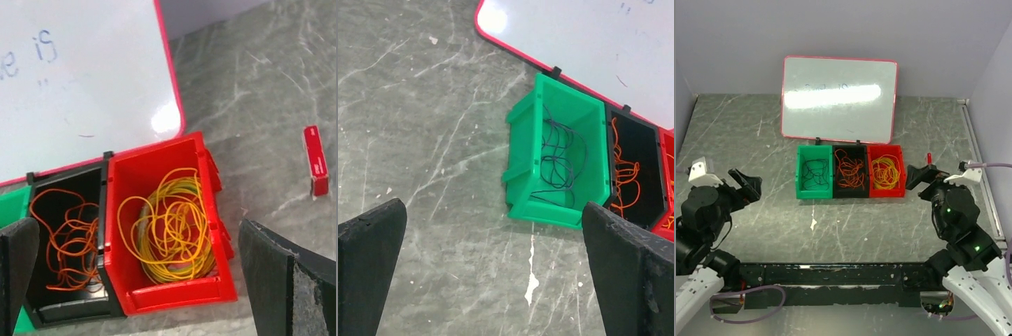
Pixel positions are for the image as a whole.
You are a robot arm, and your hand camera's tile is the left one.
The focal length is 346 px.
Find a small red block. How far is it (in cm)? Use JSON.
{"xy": [315, 160], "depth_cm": 35.7}
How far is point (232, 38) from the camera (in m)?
0.57
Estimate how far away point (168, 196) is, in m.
0.44
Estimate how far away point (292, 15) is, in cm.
53.9
